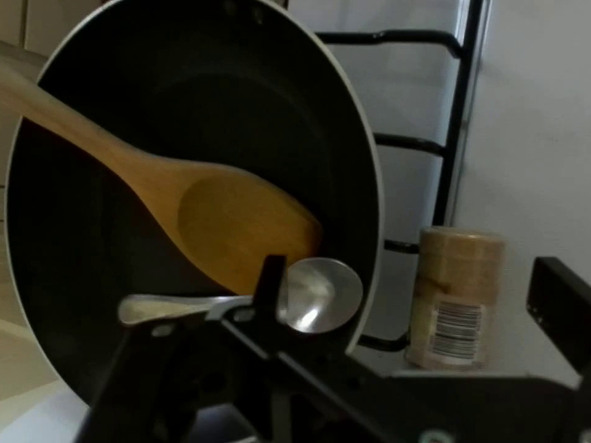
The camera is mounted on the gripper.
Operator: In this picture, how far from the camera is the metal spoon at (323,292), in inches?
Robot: Close to 9.6 in.
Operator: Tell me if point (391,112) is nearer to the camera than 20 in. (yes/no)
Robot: yes
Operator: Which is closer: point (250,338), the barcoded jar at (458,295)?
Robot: Pretty sure it's point (250,338).
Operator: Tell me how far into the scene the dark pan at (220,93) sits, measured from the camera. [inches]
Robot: Maybe 11.6 in.
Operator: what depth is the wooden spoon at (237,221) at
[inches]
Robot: 10.5 in or so.
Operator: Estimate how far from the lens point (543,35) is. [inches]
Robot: Roughly 9.9 in.
